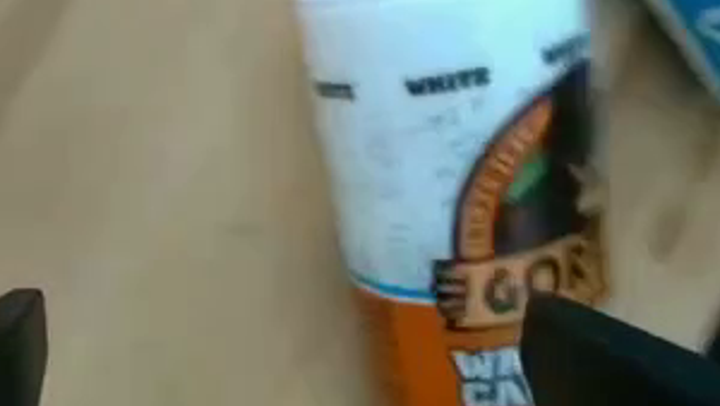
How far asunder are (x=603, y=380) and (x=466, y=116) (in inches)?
2.25

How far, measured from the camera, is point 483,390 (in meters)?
0.157

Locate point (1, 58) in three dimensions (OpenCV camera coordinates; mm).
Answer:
(-59, -24, 121)

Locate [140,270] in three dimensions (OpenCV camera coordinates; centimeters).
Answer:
(-4.2, 1.3, 14.3)

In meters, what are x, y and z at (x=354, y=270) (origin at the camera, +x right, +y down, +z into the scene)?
(-0.002, 0.014, 0.163)

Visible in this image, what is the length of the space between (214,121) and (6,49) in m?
0.041

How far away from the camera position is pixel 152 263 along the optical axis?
0.474ft

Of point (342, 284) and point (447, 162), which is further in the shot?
point (342, 284)

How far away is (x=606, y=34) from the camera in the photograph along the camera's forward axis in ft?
0.681

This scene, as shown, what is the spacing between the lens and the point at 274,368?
16.6 centimetres

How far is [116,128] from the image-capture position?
135 mm

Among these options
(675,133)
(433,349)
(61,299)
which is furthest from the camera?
(675,133)

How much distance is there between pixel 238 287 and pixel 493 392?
0.054 m

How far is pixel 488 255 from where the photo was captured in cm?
14.8

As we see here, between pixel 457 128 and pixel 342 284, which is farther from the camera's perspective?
pixel 342 284

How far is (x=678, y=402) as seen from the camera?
0.082 m

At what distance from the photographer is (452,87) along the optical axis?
0.136m

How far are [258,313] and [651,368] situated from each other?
0.090 metres

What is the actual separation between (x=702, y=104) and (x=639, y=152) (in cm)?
2.8

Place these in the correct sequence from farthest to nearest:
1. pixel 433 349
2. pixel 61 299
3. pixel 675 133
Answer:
pixel 675 133, pixel 433 349, pixel 61 299

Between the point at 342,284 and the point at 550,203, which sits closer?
the point at 550,203

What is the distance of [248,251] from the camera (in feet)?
0.515

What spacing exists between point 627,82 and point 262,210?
0.364 feet
